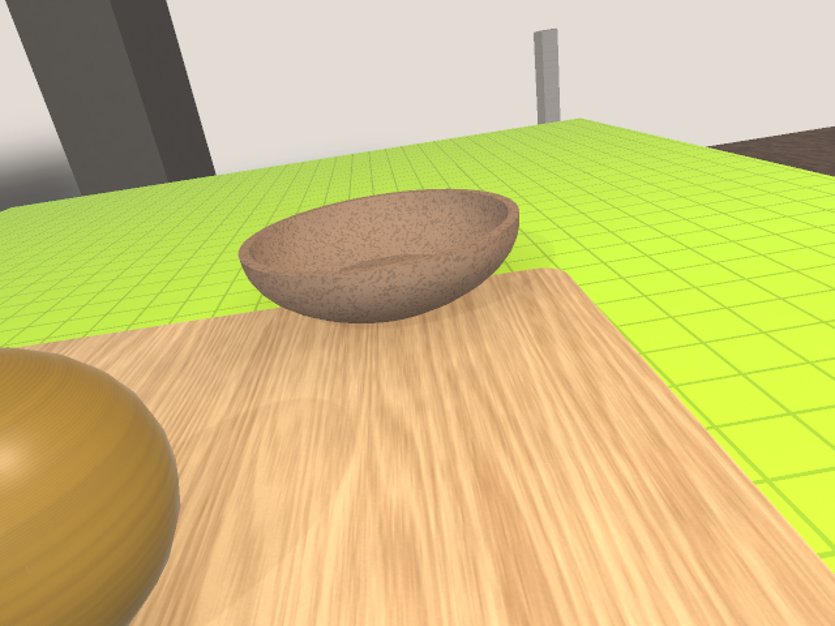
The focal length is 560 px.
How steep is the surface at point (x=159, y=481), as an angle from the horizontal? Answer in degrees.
88
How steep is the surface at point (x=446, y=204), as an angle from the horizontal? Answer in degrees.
78
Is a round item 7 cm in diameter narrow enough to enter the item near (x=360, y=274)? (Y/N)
Y
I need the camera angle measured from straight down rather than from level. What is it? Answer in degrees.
66
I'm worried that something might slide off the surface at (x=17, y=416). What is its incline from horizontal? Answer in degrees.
36
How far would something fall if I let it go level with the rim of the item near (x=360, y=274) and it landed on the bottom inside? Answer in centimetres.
3
